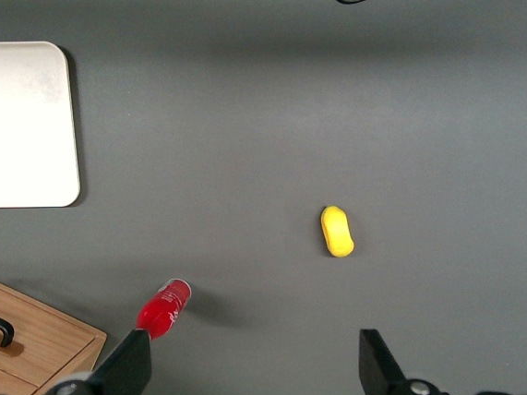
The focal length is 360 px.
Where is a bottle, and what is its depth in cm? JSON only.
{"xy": [156, 317], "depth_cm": 50.1}
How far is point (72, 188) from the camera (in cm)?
60.9
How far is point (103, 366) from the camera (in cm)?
11.0
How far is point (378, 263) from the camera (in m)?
0.630
